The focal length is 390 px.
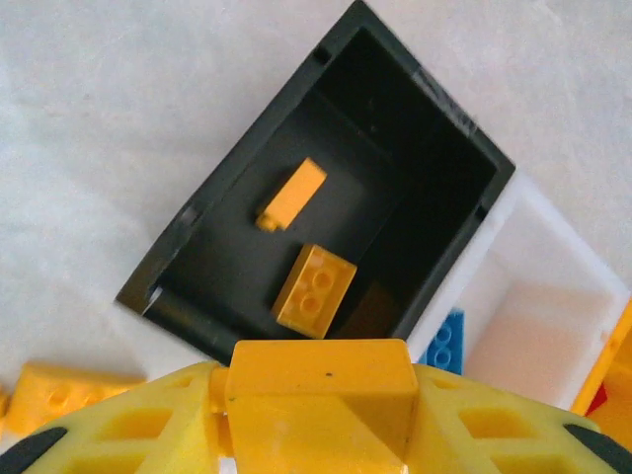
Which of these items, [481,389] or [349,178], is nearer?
[481,389]

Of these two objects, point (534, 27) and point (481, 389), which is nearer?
point (481, 389)

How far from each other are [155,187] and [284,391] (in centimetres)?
18.1

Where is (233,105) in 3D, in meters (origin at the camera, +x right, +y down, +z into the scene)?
(-0.046, -0.081, 0.234)

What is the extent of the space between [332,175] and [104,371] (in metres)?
0.18

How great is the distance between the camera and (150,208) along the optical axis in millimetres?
222

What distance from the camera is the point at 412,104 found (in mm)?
204

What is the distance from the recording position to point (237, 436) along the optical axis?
7.7cm

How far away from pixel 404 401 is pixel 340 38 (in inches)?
6.17

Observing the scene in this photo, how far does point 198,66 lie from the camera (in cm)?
22.6

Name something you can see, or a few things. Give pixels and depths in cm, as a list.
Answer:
- white container [553,297]: 26.8 cm
- yellow-orange lego [316,379]: 7.5 cm
- light blue lego [446,341]: 26.0 cm
- black container [415,189]: 26.1 cm

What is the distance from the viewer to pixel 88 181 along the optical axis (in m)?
0.21

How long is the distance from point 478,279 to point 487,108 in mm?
131

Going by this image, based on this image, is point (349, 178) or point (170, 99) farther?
point (349, 178)

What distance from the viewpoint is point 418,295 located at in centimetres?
19.1

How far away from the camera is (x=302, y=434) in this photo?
78 millimetres

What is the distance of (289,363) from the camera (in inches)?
3.08

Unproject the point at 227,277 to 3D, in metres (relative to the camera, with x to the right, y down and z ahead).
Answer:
(-0.050, 0.024, 0.235)
